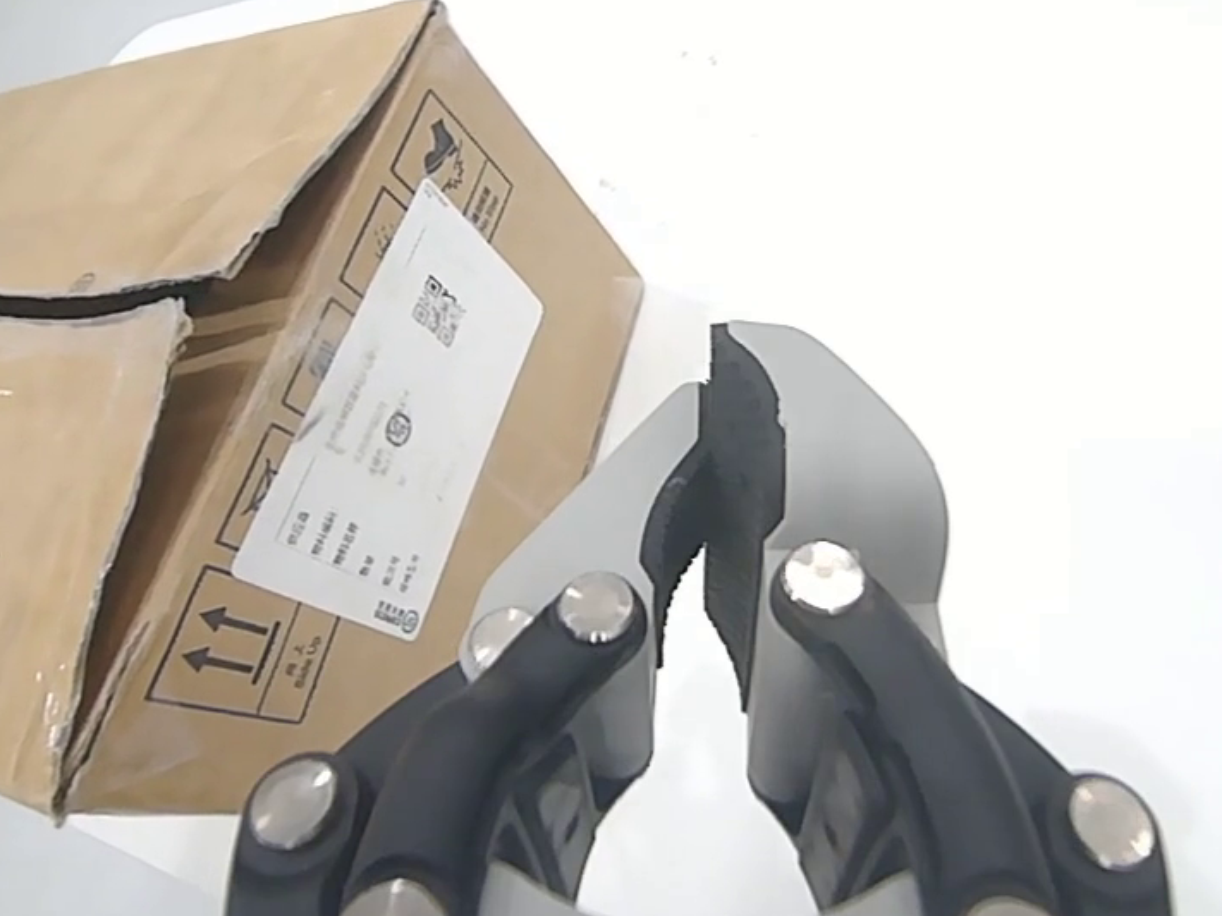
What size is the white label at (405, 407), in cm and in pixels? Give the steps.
Real span ≈ 13.0 cm
Opposite edges: (321, 609), (479, 230)
Span in the image = √((479 - 321)² + (609 - 230)²) = 411 px
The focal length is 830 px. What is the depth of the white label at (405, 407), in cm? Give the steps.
Distance = focal length × real span / span in the image = 830 × 13.0 / 411 = 26.3 cm
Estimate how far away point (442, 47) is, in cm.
26.1
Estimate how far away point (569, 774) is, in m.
0.079
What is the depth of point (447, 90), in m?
0.265
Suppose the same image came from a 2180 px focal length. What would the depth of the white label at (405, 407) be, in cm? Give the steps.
Distance = focal length × real span / span in the image = 2180 × 13.0 / 411 = 69.0 cm
